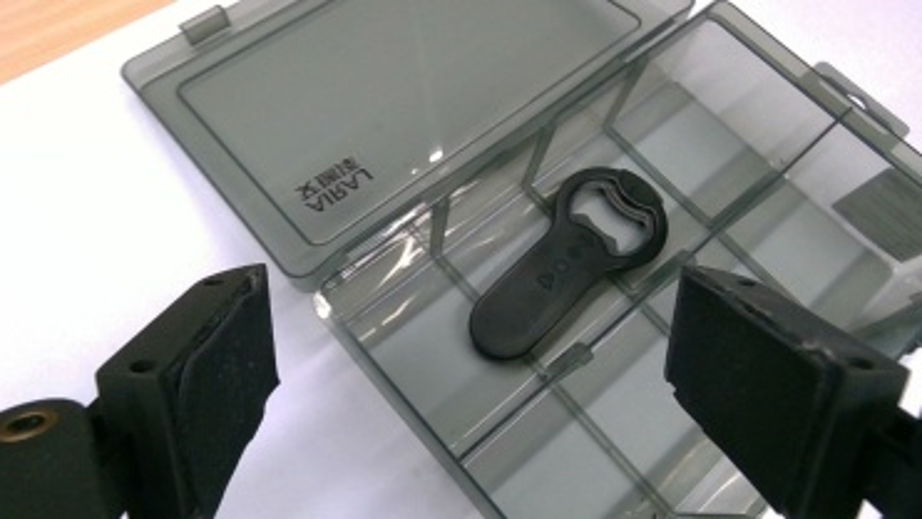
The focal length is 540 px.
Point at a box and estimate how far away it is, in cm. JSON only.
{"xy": [605, 495], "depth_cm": 18.3}
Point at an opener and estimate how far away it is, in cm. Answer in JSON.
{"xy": [562, 264], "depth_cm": 19.8}
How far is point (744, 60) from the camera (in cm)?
21.6
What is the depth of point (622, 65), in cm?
19.8
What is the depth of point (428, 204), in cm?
17.1
